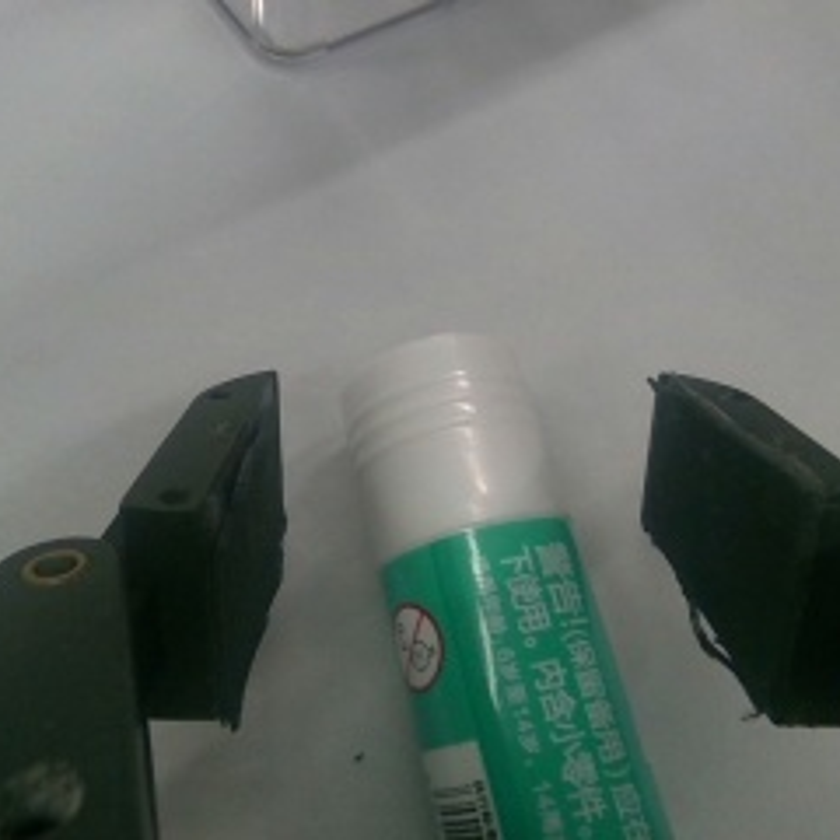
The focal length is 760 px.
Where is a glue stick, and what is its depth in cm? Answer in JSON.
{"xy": [533, 764], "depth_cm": 7.9}
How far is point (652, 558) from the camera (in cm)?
11.3
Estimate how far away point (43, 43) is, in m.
0.15
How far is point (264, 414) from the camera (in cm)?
8.5
